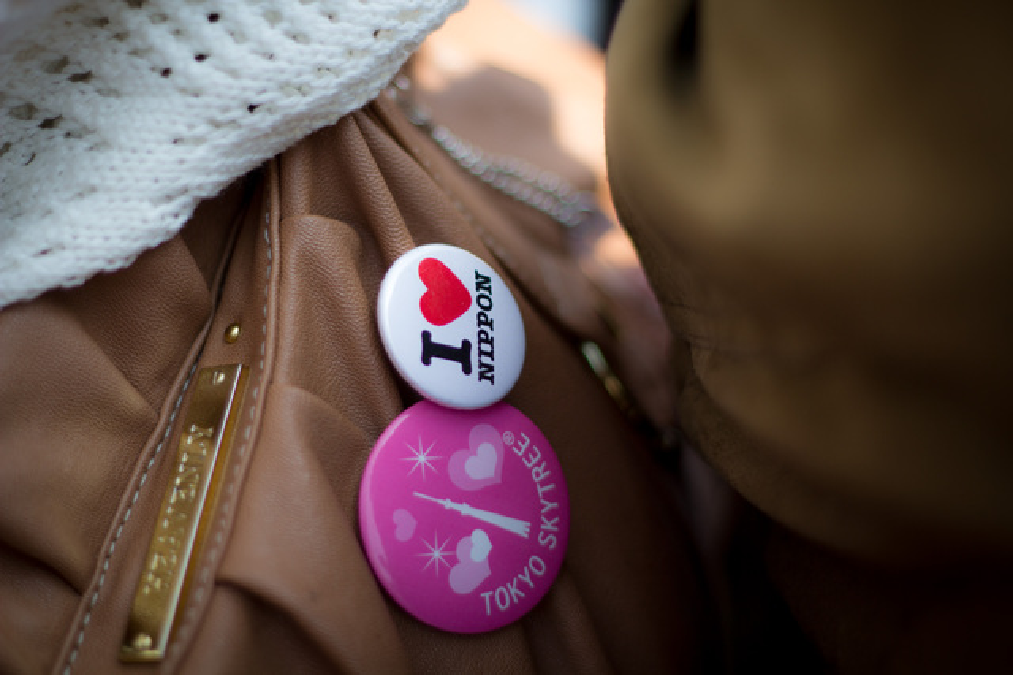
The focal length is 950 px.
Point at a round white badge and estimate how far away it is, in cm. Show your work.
Location: (451, 327)
Edge pixels: (407, 252), (496, 401)
Apparent size = sqrt((496 - 407)**2 + (401 - 252)**2) = 174 px
Actual size ~ 4.3 cm
Distance from the camera = focal length * actual size / apparent size = 950 * 4.3 / 174 = 23.5 cm
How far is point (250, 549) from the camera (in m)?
0.198
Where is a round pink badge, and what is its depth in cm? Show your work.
Location: (464, 515)
Edge pixels: (443, 408), (485, 629)
Apparent size = sqrt((485 - 443)**2 + (629 - 408)**2) = 225 px
Actual size ~ 5.4 cm
Distance from the camera = focal length * actual size / apparent size = 950 * 5.4 / 225 = 22.8 cm
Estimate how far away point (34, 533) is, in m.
0.198
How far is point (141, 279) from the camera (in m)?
0.217
